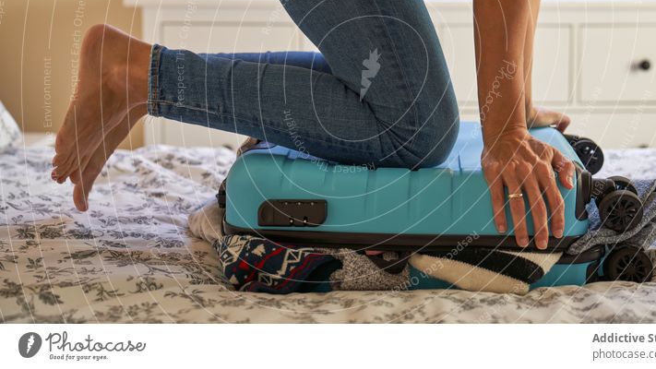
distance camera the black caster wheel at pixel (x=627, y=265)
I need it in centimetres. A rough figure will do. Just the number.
165

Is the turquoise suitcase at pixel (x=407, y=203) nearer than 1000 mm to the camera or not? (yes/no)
No.

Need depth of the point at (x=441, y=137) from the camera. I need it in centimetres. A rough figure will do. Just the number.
174

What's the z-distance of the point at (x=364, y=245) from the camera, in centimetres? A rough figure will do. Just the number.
165

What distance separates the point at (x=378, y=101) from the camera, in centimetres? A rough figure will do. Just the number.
174

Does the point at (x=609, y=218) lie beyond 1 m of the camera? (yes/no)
Yes.

